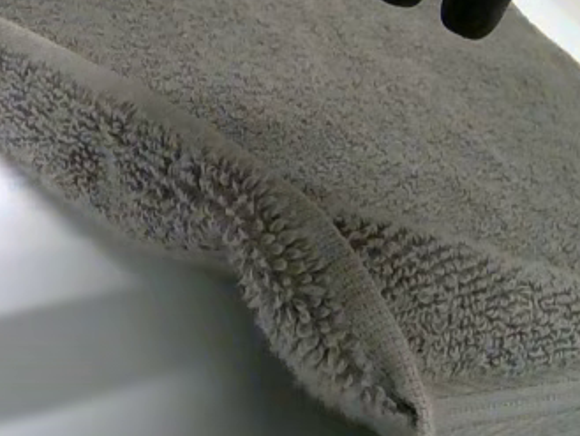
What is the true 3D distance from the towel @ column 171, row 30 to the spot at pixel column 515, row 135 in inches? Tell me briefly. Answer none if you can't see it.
Looks like 6.9 inches.
